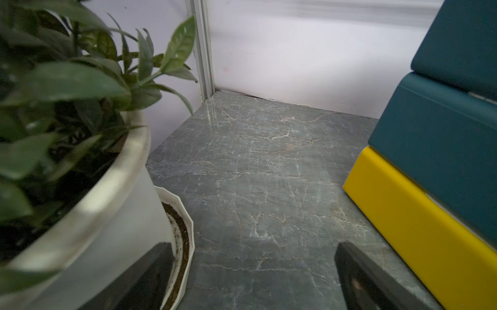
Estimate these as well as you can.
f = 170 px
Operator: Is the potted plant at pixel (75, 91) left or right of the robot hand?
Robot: Going by the photo, left.
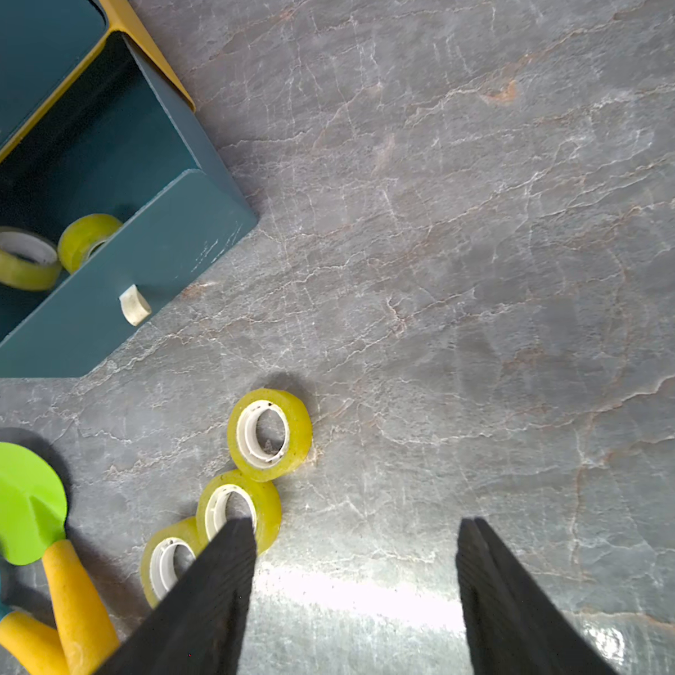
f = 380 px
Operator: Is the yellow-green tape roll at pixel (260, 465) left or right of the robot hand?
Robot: Going by the photo, left.
